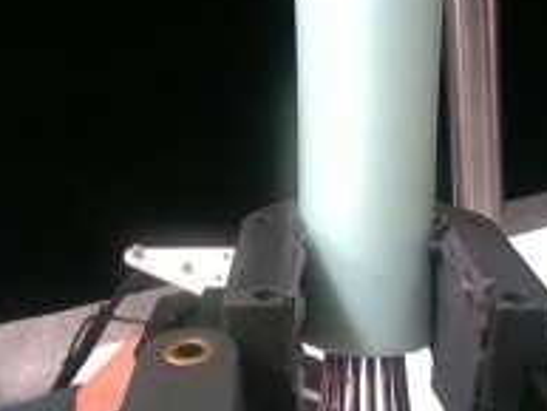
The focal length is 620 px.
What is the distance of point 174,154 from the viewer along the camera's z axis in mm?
1255

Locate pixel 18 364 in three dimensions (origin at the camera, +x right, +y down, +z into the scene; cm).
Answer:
(-64.2, 40.2, 156.7)

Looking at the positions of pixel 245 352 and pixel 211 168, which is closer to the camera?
pixel 245 352

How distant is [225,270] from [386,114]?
0.280 m

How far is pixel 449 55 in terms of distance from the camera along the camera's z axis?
191 millimetres

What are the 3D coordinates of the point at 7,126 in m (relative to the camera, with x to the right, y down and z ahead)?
(-0.493, -0.146, 1.172)

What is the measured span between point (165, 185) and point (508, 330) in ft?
4.069

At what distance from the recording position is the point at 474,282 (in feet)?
0.263

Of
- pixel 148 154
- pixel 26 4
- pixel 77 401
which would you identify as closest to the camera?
pixel 77 401

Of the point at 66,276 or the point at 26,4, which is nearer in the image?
the point at 26,4

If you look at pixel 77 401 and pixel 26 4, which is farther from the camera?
pixel 26 4

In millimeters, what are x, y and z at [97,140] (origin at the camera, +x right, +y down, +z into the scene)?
(-339, -125, 1216)

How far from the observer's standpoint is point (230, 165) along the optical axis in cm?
129.2

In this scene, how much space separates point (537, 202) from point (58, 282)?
117.4 cm

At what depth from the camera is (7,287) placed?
1342 millimetres

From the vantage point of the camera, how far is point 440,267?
9.4 cm

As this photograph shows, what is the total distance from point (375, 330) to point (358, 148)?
2.8 cm

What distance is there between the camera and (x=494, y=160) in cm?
20.4

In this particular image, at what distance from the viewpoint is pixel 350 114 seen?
9.1 centimetres

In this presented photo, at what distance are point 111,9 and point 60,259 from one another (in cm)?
54.0

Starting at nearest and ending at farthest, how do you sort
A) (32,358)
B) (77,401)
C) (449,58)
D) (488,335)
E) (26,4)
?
1. (488,335)
2. (449,58)
3. (77,401)
4. (26,4)
5. (32,358)

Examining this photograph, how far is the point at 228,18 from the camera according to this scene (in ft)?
3.743
